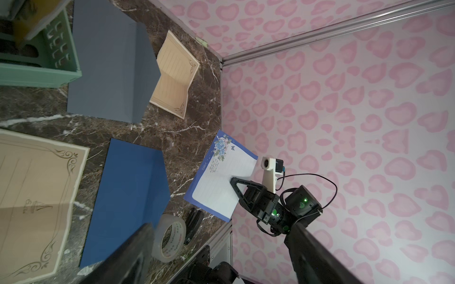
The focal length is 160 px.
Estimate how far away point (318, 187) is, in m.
0.631
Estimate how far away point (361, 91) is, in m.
0.550
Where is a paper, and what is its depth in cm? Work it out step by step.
Location: (221, 187)
Opposite edges: (205, 210), (240, 144)
Size in the image = √((240 - 205)² + (210 - 144)²) = 75 px
Real size ≈ 16.2 cm
Depth = focal length · real size / size in the image = 160 · 16.2 / 75 = 34.6 cm
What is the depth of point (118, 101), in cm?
33.1
